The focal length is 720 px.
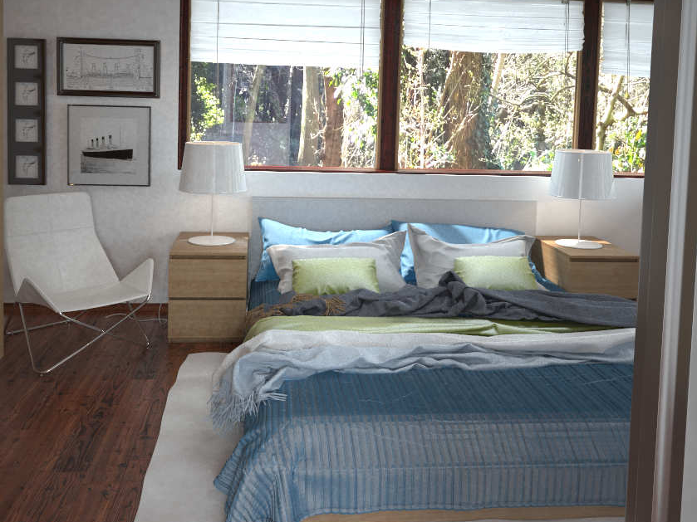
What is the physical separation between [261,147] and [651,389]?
414 cm

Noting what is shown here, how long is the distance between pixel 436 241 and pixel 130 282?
5.73 feet

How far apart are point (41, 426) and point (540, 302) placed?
228 cm

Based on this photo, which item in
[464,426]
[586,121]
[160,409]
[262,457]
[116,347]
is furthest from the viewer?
[586,121]

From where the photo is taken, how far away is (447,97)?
4.77 m

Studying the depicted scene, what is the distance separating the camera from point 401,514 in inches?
99.2

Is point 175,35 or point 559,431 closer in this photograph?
point 559,431

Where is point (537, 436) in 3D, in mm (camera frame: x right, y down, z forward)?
(641, 586, 2609)

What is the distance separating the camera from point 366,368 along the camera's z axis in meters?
2.99

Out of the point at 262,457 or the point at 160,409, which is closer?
the point at 262,457

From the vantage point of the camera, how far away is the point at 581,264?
14.1 ft

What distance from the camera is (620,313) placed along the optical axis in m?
3.48

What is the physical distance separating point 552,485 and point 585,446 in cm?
18

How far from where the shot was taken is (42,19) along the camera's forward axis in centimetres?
422

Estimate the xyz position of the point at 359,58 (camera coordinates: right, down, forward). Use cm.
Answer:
(7, -131, 459)

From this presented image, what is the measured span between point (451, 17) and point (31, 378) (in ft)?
10.7

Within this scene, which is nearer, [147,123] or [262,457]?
[262,457]

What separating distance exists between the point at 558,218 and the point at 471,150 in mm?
731

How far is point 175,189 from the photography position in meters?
4.55

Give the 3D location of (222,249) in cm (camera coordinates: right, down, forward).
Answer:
(-72, -7, 413)

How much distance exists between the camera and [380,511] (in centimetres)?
251

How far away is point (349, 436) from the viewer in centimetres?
253

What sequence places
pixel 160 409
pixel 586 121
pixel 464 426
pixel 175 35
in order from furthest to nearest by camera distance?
1. pixel 586 121
2. pixel 175 35
3. pixel 160 409
4. pixel 464 426
